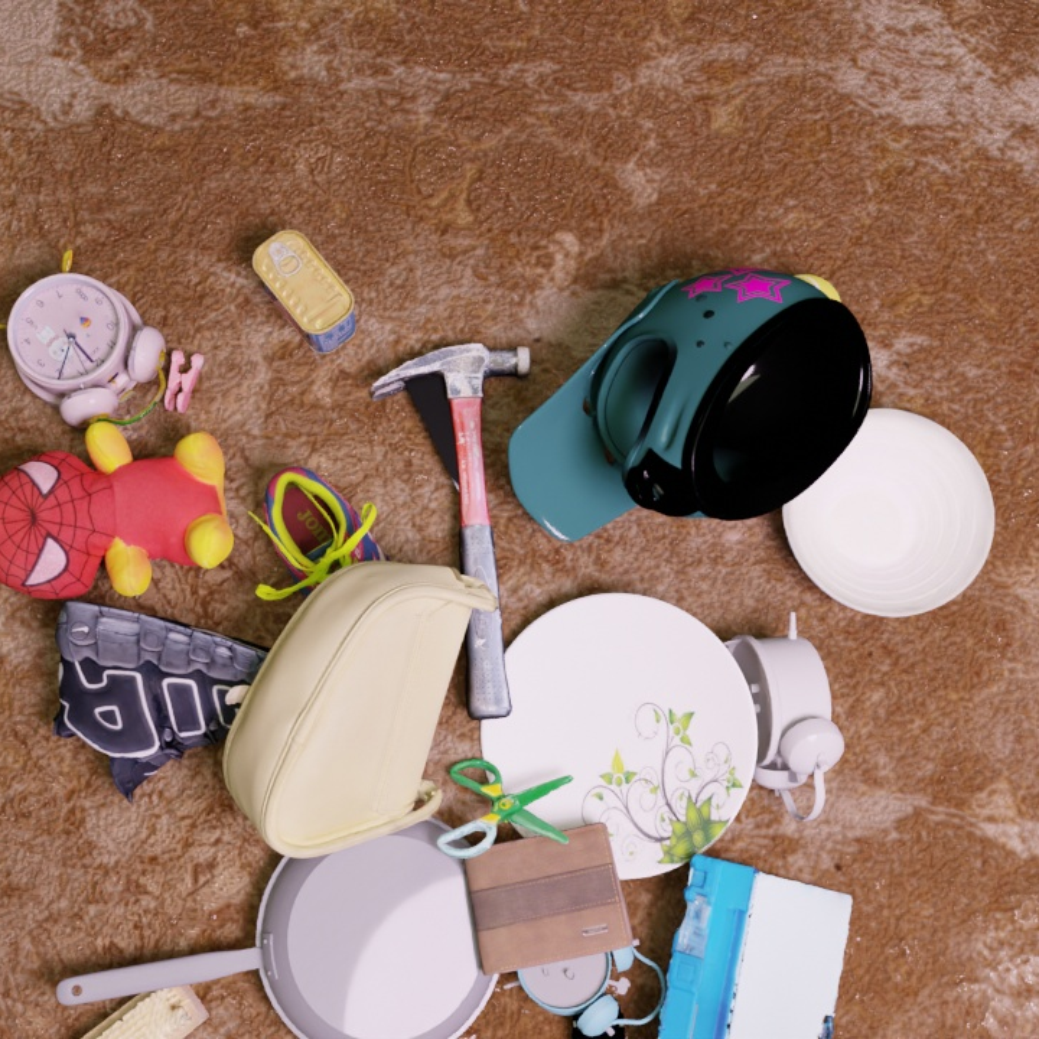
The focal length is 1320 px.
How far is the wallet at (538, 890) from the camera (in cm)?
104.3
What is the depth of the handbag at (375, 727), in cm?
102.7
